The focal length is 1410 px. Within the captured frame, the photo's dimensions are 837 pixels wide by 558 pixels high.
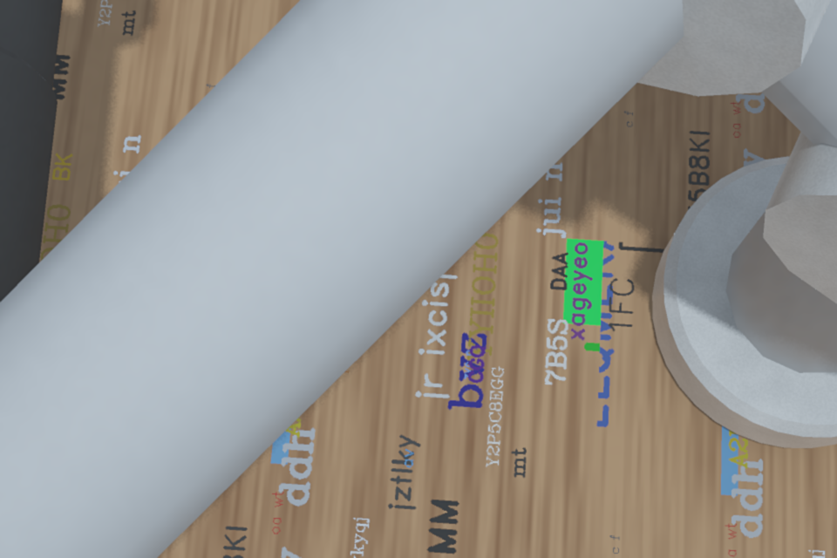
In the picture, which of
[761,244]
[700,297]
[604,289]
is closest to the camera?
[761,244]

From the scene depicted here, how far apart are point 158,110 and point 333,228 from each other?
1.057 feet

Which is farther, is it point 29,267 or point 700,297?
point 700,297

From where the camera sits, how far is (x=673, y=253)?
53.1 cm

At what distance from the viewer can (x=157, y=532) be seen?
0.30m

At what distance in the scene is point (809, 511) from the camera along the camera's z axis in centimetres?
53.8

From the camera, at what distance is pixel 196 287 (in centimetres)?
27.8

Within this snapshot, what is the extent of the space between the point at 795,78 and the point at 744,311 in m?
0.20

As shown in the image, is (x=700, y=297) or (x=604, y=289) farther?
(x=604, y=289)

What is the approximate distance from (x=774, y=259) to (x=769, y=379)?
0.07m

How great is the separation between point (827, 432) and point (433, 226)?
10.96 inches

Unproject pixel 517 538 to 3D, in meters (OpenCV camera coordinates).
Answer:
(0.038, 0.099, 0.536)

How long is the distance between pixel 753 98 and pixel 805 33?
313 mm

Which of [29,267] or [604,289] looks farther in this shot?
[604,289]

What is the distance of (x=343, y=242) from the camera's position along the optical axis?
280mm

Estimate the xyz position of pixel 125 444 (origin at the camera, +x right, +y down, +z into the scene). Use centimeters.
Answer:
(-5.9, 3.3, 28.1)

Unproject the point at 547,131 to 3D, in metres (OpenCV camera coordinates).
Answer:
(0.026, -0.030, 0.288)

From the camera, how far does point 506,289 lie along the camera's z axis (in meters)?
0.56

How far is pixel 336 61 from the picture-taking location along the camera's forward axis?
0.28 meters

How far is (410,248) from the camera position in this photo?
11.28 inches

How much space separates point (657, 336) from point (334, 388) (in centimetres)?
12.8

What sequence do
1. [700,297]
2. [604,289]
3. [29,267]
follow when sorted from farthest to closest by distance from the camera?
1. [604,289]
2. [700,297]
3. [29,267]

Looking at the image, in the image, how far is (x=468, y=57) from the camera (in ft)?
0.90
